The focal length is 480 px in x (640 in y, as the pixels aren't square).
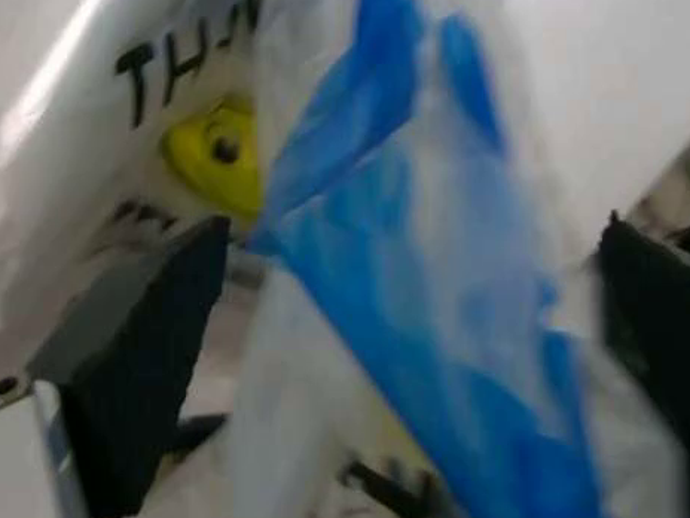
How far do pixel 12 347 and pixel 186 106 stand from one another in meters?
0.166

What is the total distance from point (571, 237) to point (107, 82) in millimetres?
541

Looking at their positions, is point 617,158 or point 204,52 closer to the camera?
point 204,52

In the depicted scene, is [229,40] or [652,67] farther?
[652,67]

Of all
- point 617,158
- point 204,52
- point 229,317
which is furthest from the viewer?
point 617,158

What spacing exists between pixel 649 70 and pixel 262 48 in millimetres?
372

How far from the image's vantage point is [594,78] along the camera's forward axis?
41.6 centimetres

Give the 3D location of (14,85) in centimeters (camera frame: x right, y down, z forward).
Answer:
(-18.5, -7.3, 27.9)

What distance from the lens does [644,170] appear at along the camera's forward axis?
1.786 ft

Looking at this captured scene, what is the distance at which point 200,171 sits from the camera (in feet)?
1.037

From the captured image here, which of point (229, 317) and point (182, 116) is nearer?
point (182, 116)

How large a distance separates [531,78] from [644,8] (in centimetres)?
10.4

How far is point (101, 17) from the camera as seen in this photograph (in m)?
0.183

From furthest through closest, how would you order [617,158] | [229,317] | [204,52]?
[617,158], [229,317], [204,52]

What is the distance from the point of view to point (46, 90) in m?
0.182

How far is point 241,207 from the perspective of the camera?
33.0 centimetres

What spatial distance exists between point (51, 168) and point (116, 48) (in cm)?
4.3

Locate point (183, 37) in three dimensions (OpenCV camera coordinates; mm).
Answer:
(-72, -75, 220)

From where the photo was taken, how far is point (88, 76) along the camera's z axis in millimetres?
188

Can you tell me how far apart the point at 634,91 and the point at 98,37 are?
46.0cm

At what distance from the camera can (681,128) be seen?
514 mm

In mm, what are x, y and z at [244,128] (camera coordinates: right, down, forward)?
(-62, -61, 307)

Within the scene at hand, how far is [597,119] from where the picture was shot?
45.5 centimetres
